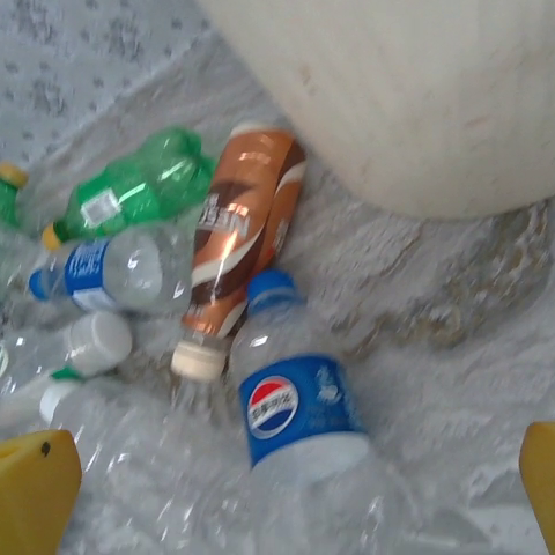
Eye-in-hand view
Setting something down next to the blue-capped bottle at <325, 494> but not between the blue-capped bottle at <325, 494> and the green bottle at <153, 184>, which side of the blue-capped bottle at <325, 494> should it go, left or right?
Right.
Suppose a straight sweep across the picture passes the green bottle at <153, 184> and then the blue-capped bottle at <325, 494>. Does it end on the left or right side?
Right.
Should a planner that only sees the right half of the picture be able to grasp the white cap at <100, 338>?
No.
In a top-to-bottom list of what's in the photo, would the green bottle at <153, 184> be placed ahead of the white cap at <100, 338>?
Yes.
